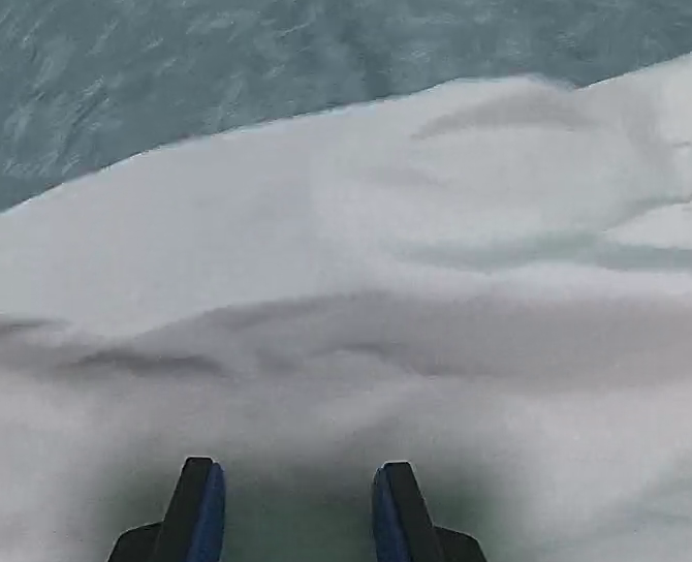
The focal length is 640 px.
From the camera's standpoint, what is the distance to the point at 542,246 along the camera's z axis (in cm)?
14.1

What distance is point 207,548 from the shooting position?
0.091m

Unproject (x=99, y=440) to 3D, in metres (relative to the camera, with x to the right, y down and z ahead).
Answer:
(-0.047, 0.031, 0.115)

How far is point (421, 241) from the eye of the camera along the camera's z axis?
13.9 centimetres

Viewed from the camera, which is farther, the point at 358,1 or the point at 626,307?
the point at 358,1

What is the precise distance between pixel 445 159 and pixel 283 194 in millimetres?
41

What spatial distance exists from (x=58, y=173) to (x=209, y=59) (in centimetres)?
5.6

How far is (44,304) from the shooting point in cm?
12.3

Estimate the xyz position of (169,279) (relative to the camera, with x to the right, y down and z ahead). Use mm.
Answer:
(-36, 0, 130)

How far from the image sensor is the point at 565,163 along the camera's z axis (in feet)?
0.522

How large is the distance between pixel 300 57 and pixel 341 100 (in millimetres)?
21

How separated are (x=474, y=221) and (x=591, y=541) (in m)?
0.074

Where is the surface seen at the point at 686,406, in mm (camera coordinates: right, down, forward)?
(79, 28, 131)

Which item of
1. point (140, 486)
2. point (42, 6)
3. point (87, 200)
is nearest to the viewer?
point (140, 486)

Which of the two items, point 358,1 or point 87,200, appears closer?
point 87,200

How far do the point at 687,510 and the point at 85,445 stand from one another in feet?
0.416

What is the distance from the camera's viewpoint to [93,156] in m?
0.148

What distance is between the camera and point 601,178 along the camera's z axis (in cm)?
15.8

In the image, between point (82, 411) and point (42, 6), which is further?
point (42, 6)

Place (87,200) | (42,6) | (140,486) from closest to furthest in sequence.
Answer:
1. (140,486)
2. (87,200)
3. (42,6)

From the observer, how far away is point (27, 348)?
119 millimetres

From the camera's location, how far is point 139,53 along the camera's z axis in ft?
0.558
